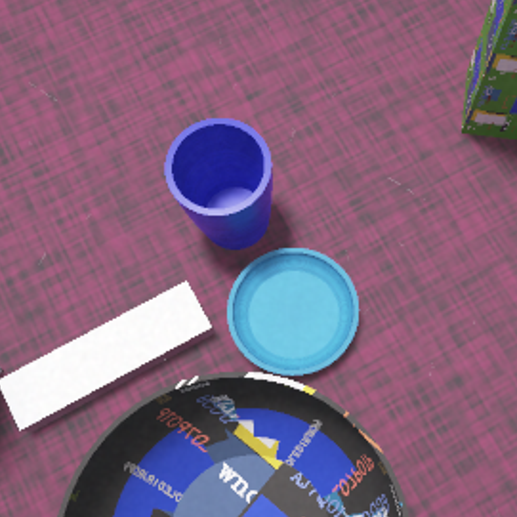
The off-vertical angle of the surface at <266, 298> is 89°.
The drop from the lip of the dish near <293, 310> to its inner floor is 10 millimeters.
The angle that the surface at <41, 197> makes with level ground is 0°.
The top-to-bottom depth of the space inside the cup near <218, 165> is 70 millimeters.
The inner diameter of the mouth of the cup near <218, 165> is 53 millimeters.
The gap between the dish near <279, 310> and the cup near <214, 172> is 12 millimeters.
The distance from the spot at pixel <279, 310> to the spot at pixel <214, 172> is 98 millimeters.
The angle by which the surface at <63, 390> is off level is 0°.
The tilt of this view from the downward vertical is 20°.
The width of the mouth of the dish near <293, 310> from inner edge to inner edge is 77 millimeters.
